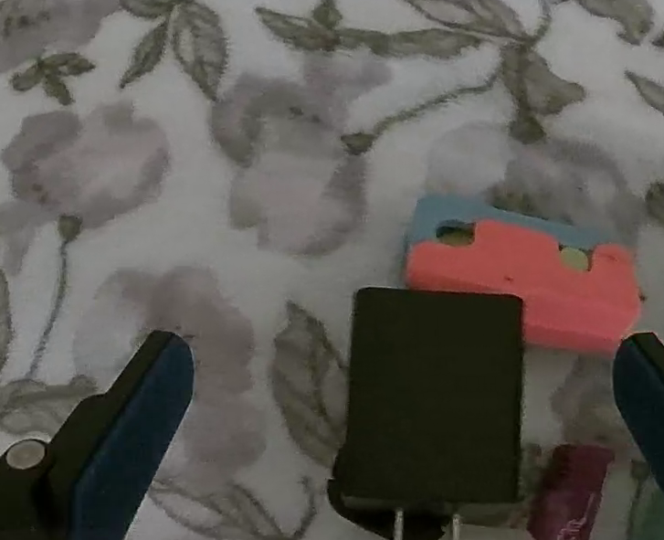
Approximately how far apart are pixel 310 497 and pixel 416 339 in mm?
76

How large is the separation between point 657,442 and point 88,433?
0.098 metres

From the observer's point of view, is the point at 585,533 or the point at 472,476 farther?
the point at 585,533

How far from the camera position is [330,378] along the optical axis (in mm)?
175

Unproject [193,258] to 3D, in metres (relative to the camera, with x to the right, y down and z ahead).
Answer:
(-0.045, -0.003, 0.180)

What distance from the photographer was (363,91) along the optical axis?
18.4 cm

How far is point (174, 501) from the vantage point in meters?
0.172

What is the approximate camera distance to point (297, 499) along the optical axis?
17.1cm

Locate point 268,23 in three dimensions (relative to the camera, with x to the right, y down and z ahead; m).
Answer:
(-0.024, -0.087, 0.186)

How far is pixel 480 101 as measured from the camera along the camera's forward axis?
18.2cm

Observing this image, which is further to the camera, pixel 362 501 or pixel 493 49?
pixel 493 49

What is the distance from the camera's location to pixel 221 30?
187mm

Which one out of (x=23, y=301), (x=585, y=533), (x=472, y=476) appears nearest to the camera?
(x=472, y=476)

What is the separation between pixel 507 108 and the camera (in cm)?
18.1

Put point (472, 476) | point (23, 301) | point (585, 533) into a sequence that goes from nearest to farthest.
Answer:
1. point (472, 476)
2. point (585, 533)
3. point (23, 301)

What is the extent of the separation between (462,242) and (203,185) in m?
0.086

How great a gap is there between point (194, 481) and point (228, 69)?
0.140m

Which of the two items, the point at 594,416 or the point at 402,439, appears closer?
the point at 402,439

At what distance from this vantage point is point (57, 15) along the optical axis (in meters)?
0.191

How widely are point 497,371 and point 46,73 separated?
0.622 ft

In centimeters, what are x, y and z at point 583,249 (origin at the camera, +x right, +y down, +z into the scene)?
(7.5, -0.5, 15.8)

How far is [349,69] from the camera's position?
0.184m

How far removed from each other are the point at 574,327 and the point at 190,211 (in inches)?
4.89
